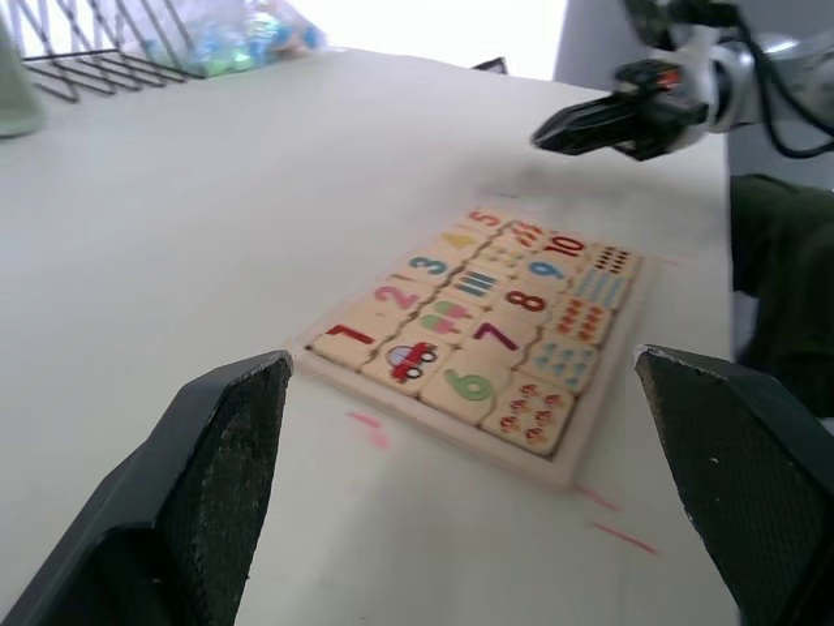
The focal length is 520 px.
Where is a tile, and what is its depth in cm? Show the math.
Pixel: (467, 384)
Edge pixels: (436, 371), (494, 398)
Size in the image = sqrt((494 - 436)**2 + (398 - 371)**2) = 64 px
Physical size ~ 2.7 cm
Distance from the camera = focal length * physical size / size in the image = 520 * 2.7 / 64 = 21.9 cm
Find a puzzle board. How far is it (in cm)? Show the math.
Pixel: (490, 338)
Edge pixels: (385, 278), (610, 377)
Size in the image = sqrt((610 - 385)**2 + (377 - 278)**2) = 246 px
Physical size ~ 12.3 cm
Distance from the camera = focal length * physical size / size in the image = 520 * 12.3 / 246 = 26.0 cm
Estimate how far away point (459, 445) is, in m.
0.192
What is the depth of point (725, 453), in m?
0.075
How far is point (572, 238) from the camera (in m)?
0.336
